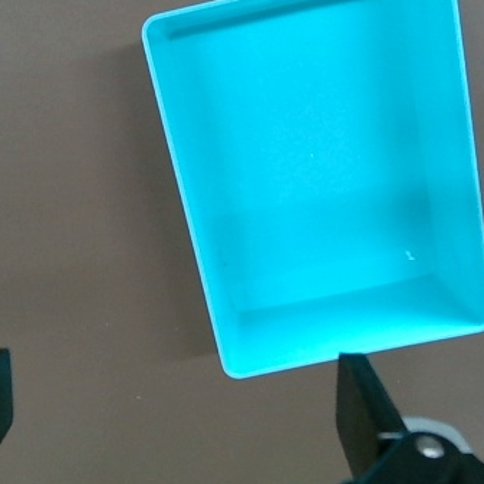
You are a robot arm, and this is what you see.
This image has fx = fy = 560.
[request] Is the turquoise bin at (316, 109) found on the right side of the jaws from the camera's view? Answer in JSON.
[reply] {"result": true}
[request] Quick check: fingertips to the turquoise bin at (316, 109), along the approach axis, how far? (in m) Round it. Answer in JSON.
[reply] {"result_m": 0.38}
